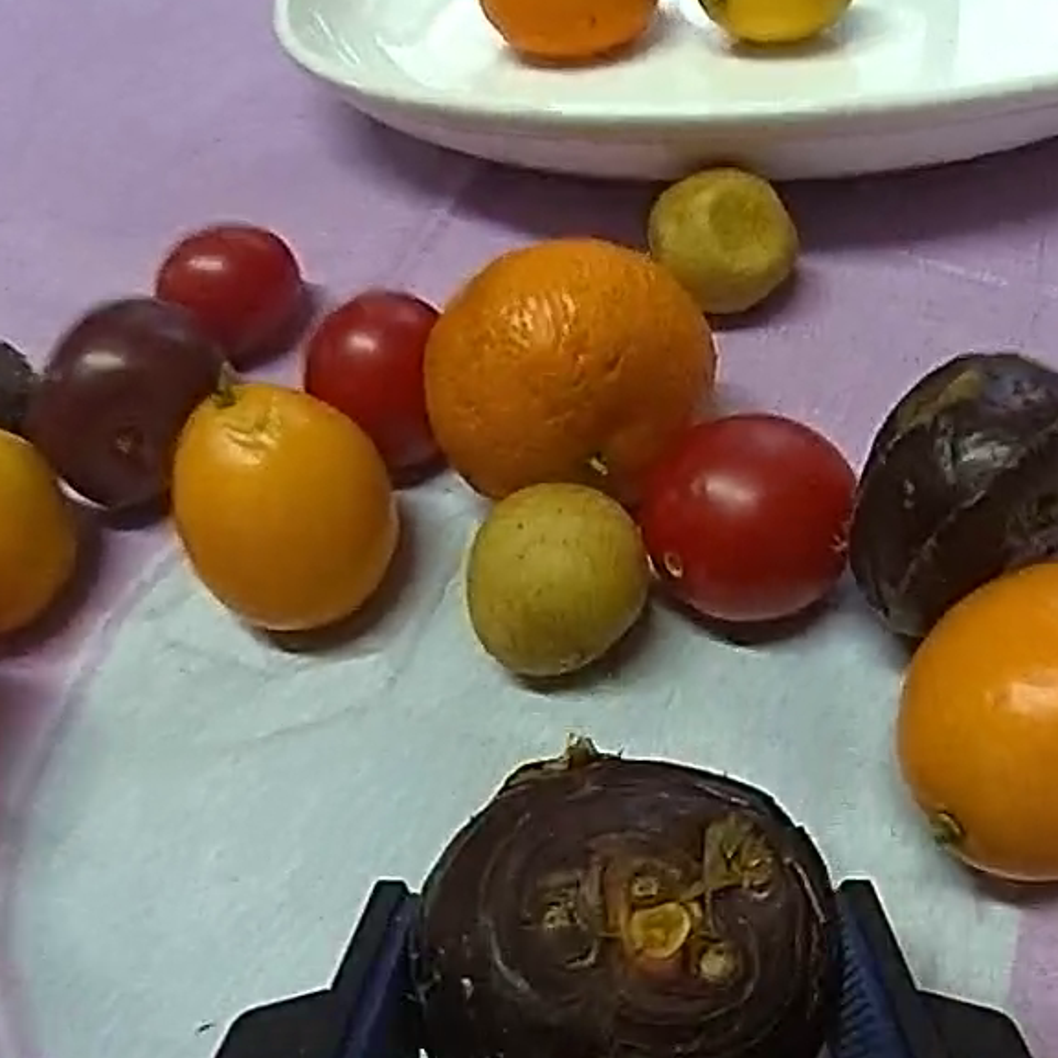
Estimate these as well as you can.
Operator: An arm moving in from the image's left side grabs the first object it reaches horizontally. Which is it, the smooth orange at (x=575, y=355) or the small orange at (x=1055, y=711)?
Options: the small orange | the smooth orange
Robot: the smooth orange
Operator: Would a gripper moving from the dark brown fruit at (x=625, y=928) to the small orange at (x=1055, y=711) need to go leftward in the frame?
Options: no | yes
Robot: no
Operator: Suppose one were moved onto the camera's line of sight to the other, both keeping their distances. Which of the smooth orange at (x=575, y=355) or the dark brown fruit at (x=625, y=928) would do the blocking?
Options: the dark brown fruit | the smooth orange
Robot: the dark brown fruit
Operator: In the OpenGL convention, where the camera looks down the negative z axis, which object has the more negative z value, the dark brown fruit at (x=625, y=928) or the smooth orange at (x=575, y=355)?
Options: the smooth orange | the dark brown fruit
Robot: the smooth orange
